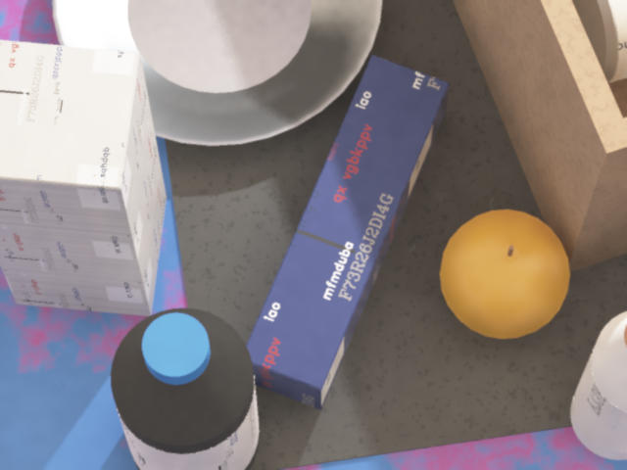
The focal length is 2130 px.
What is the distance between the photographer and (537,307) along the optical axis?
1.08 m

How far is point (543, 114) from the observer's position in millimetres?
1078

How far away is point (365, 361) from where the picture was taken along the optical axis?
1.13m

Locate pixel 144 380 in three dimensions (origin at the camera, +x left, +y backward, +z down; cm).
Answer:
(7.8, -97.9, 6.7)

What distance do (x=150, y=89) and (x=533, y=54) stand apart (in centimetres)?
22.9

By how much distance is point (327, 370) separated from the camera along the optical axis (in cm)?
108.4

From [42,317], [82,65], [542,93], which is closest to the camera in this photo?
[82,65]

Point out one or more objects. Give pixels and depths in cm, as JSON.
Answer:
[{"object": "box", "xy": [346, 231], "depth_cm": 111.0}]

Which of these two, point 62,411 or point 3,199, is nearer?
point 3,199

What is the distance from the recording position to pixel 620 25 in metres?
1.08

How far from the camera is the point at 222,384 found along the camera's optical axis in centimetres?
98.5

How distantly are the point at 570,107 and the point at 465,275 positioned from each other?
0.11 metres

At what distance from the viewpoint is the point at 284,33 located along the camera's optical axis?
1.19 meters

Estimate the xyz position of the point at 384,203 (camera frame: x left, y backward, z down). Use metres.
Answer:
(-0.037, -1.115, -0.017)

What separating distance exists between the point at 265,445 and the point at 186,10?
0.832 feet

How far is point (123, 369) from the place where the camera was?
994 millimetres

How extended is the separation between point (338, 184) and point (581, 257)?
0.13m

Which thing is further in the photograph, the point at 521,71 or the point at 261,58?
the point at 261,58
